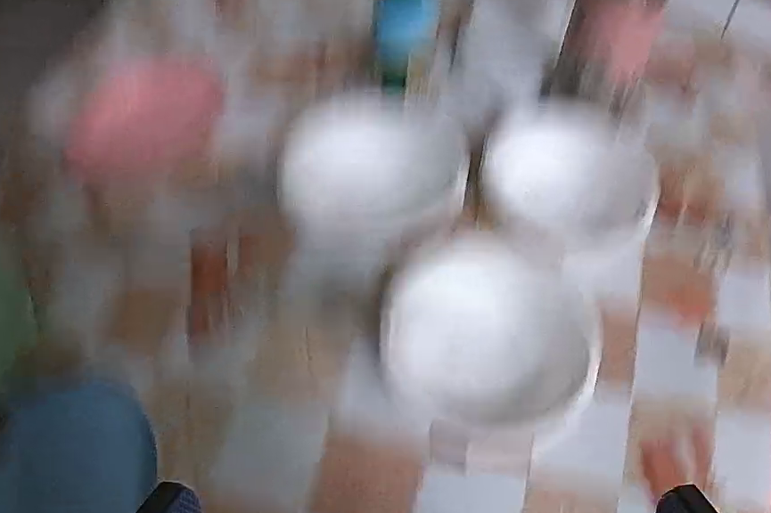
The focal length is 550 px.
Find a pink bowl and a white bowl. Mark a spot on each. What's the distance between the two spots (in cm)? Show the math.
Pink bowl: pixel (151, 113), depth ≈ 42.1 cm
White bowl: pixel (488, 334), depth ≈ 35.4 cm
Difference across the image ≈ 34.7 cm
Depth difference = 42.1 − 35.4 = 6.7 cm
Total distance = √(difference across the image² + depth difference²) = √(34.7² + 6.7²) = 35.3 cm
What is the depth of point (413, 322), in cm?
32.6
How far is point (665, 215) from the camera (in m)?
0.401
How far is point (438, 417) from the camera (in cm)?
28.8
